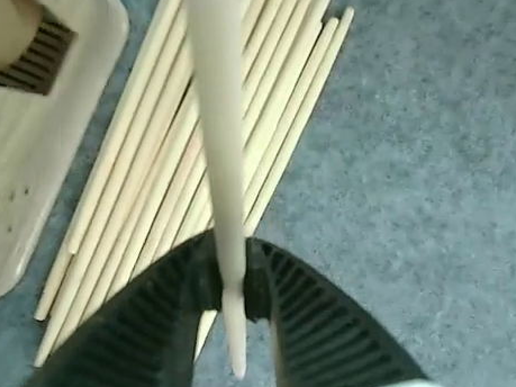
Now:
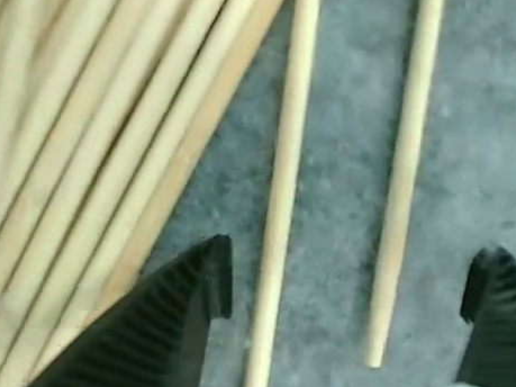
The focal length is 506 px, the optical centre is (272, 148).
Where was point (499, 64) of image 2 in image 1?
[384, 143]
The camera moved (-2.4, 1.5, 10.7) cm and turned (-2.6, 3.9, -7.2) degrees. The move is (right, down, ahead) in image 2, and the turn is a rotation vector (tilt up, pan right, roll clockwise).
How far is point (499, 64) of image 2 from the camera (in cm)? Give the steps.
Match in image 1: (384, 143)
Lens distortion: small
Without the rotation = (384, 143) rotated by (2.6, -3.9, 7.2) degrees = (350, 132)
Disparity in x = 350 − 499 = -149 px
Pixels from centre = 350 − 272 = 78 px
Depth = (focal length × move right − pixels from centre × move ahead) ÷ disparity = (506 × (-2.4) − 78 × 10.7) ÷ (-149) = (-1214.4 − 834.6) ÷ (-149) = -2049 ÷ (-149) = 13.8 cm
